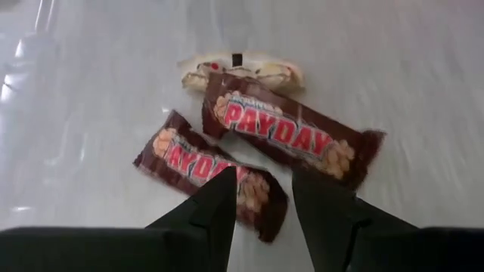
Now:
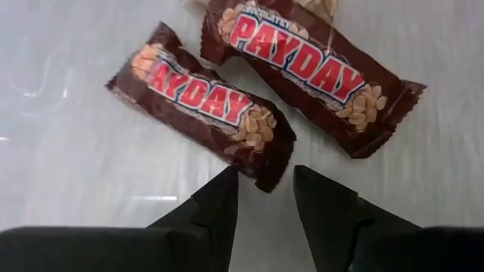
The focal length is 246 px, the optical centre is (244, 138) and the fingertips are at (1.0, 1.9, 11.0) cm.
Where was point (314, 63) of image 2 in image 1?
[291, 131]
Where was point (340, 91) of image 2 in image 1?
[315, 149]
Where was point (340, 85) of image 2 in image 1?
[314, 144]
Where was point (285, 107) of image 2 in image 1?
[277, 164]
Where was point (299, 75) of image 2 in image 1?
[282, 142]
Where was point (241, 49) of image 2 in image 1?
[233, 128]
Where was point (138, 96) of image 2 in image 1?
[159, 171]
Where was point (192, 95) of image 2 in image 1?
[201, 169]
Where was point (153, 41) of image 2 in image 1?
[168, 125]
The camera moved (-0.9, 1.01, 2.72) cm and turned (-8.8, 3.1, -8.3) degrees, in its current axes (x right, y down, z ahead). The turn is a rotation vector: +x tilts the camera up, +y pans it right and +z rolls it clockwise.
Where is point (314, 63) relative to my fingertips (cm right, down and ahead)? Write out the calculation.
Match in image 1: (291, 131)
Lens distortion: small
Without the rotation = (291, 131) rotated by (8.8, -3.1, 8.3) degrees = (281, 99)
Shift in y = 99 - 63 = 36 px
Pixels from centre = 99 - 138 = -39 px
Depth = (focal length * move down - pixels from centre * move ahead) / shift = (246 * 1.01 - (-39) * 2.72) / 36 = (248.46 - (-106.08)) / 36 = 354.54 / 36 = 9.8 cm
Right of the camera = (x - centre x) * depth / focal length = (314 - 244) * 9.8 / 246 = 2.8 cm
Down from the camera = (y - centre y) * depth / focal length = (63 - 138) * 9.8 / 246 = -3.0 cm
Offset = (right, down, depth) - fingertips = (2.8, -3.0, 9.8) - (1.0, 1.9, 11.0) = (1.8, -4.9, -1.2) cm
Is that point where the fingertips would close? no
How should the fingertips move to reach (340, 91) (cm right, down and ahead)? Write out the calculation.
Match in image 1: (315, 149)
Lens distortion: small
Without the rotation = (315, 149) rotated by (8.8, -3.1, 8.3) degrees = (301, 120)
Shift in x = 301 - 340 = -39 px
Pixels from centre = 301 - 244 = 57 px
Depth = (focal length * move right - pixels from centre * move ahead) / shift = (246 * (-0.9) - 57 * 2.72) / (-39) = (-221.4 - 155.04) / (-39) = -376.44 / (-39) = 9.7 cm
Right of the camera = (x - centre x) * depth / focal length = (340 - 244) * 9.7 / 246 = 3.8 cm
Down from the camera = (y - centre y) * depth / focal length = (91 - 138) * 9.7 / 246 = -1.9 cm
Offset = (right, down, depth) - fingertips = (3.8, -1.9, 9.7) - (1.0, 1.9, 11.0) = (2.8, -3.8, -1.3) cm
Is that point where the fingertips would close? no
